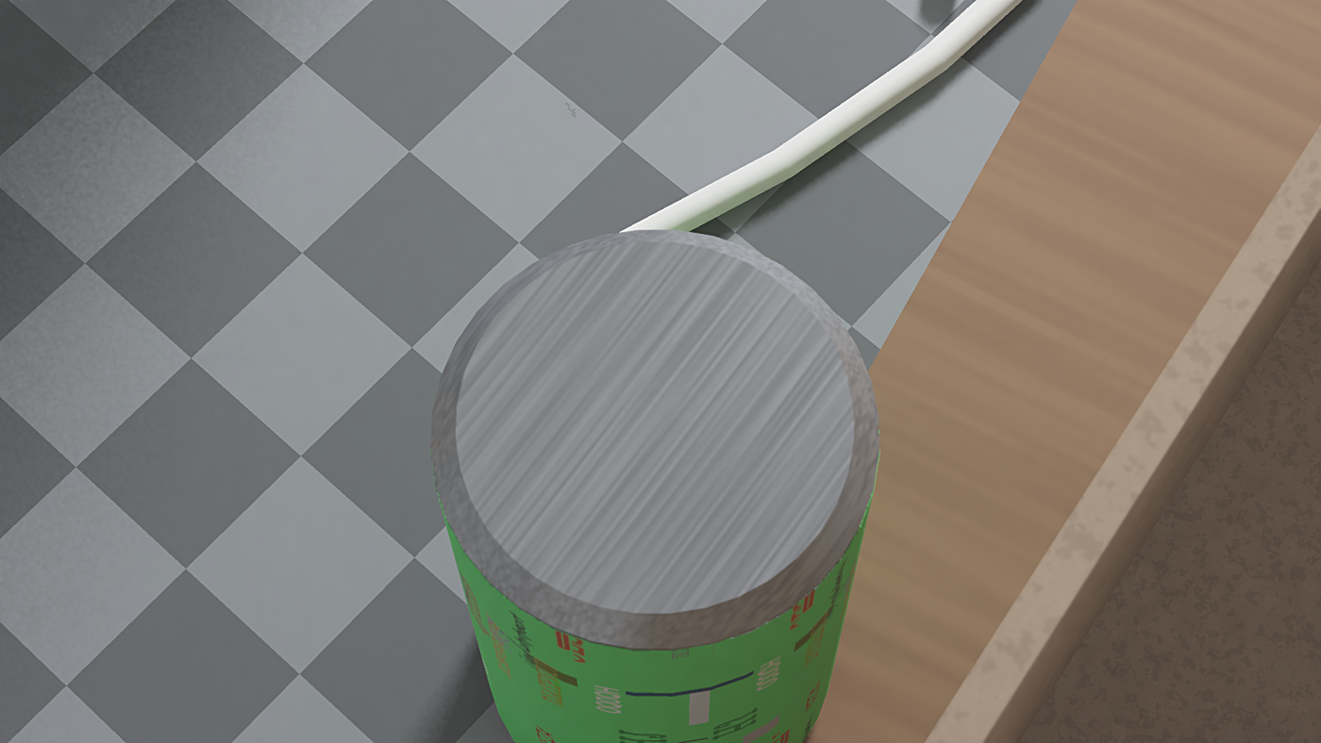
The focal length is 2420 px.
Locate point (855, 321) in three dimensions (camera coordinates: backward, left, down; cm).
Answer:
(-49.0, -4.0, -1.0)

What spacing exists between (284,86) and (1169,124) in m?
0.187

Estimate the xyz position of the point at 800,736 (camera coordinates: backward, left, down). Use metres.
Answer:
(-0.443, -0.026, 0.067)

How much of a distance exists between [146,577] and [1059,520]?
0.178 metres

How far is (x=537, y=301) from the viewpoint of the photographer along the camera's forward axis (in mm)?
359

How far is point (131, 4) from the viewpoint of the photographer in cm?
51.9

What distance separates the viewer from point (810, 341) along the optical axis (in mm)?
356

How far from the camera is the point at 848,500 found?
0.348 meters

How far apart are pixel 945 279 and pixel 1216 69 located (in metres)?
0.077

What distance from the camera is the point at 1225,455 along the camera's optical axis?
1.560ft

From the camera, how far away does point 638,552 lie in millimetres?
344

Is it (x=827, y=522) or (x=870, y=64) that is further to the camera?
(x=870, y=64)

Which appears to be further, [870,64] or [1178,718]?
[870,64]

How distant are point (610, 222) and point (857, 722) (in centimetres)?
11.6

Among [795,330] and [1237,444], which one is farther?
[1237,444]

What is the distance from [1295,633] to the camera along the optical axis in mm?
462

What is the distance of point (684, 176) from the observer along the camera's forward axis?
1.650ft
